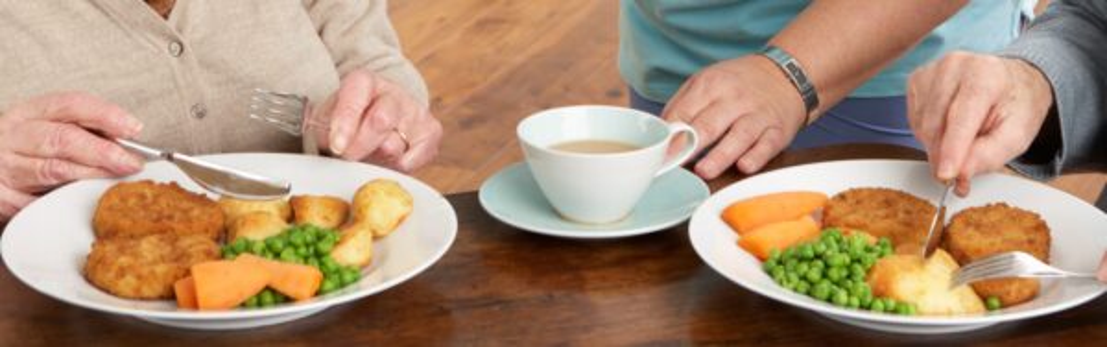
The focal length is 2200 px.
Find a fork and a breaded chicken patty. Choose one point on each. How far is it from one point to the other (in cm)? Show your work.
Fork: at (1010, 268), depth ≈ 132.2 cm
Breaded chicken patty: at (146, 263), depth ≈ 134.8 cm
Difference in the image plane ≈ 52.5 cm
Depth difference = 134.8 − 132.2 = 2.6 cm
Straight-line distance = √(difference in the image plane² + depth difference²) = √(52.5² + 2.6²) = 52.6 cm
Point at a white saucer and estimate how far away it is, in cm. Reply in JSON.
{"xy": [545, 220], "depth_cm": 147.1}
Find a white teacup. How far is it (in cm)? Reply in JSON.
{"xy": [606, 168], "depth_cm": 142.3}
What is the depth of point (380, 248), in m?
1.44
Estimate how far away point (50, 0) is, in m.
1.64
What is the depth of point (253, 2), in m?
1.73
